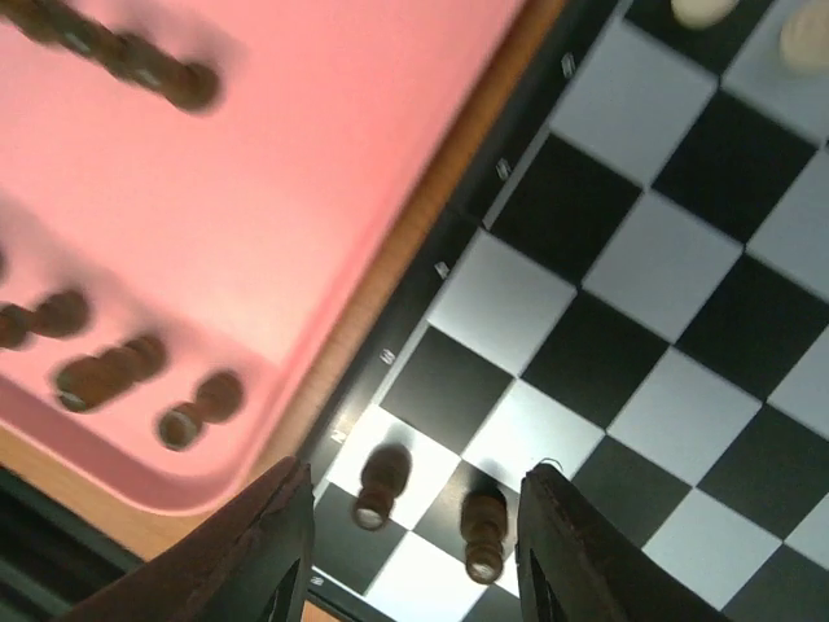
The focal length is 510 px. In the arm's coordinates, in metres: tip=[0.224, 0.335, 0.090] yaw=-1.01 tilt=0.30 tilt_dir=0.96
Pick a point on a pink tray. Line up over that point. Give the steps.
Pink tray: pixel (226, 230)
Spot straight below the gripper: (445, 384)
Offset right in the image ≈ -0.076 m
Offset up in the image ≈ 0.046 m
Image right, in the arm's axes = (cos(yaw), sin(yaw)) = (cos(-1.01), sin(-1.01)) = (0.532, -0.847)
Image up, in the arm's axes = (-sin(yaw), cos(yaw)) = (0.847, 0.532)
Move = offset right × image right + offset up × image up = -0.076 × (0.532, -0.847) + 0.046 × (0.847, 0.532) = (-0.001, 0.089) m
Goal = tip + move = (0.224, 0.335) + (-0.001, 0.089) = (0.223, 0.424) m
Distance to move = √((-0.001)² + 0.089²) = 0.089 m
Lined up before the move (within 0.02 m)? 0.089 ≥ 0.02, so no
